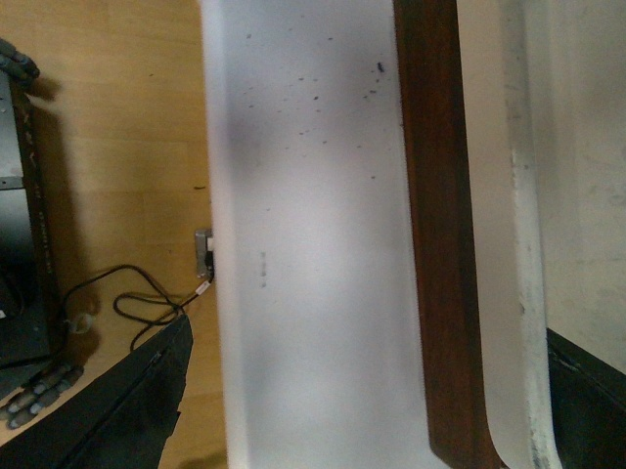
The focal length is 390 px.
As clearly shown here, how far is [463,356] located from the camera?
219 mm

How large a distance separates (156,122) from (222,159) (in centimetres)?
78.1

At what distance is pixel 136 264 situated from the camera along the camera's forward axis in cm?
88.4

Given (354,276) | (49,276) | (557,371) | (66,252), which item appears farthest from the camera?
(66,252)

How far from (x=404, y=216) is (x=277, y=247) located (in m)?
0.091

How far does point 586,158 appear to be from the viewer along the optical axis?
0.521 ft

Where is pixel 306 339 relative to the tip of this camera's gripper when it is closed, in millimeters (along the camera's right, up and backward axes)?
(-12, -38, -136)

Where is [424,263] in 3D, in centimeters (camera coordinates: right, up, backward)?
(7.1, -1.6, -24.8)

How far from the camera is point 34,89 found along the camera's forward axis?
2.740 feet

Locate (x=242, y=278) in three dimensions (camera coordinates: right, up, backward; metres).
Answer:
(-0.041, -0.023, -0.223)

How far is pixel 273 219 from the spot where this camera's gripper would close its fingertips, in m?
0.139

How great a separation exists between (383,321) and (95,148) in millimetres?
853

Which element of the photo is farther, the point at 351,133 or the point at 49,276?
the point at 49,276

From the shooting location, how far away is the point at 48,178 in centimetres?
83.9

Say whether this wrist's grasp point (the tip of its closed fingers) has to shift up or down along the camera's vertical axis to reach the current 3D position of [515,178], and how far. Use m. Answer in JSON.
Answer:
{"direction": "up", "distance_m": 0.035}

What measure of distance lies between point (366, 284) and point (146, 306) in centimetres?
76.6

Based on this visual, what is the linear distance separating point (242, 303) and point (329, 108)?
13.2 cm

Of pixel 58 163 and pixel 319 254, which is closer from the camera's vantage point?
pixel 319 254

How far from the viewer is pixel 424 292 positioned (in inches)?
9.94

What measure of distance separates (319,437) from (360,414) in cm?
3.0

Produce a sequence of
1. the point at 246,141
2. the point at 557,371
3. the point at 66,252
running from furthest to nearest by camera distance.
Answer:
the point at 66,252
the point at 246,141
the point at 557,371

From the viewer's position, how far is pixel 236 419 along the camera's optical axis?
0.222 metres

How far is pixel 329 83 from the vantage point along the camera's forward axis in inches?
9.72

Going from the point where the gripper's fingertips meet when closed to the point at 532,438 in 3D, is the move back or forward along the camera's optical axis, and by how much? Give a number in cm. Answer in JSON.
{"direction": "back", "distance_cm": 1.9}

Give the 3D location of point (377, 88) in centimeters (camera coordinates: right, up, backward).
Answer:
(4.2, 10.1, -25.9)

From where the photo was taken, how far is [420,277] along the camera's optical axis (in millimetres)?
255

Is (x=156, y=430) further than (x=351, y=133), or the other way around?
(x=351, y=133)
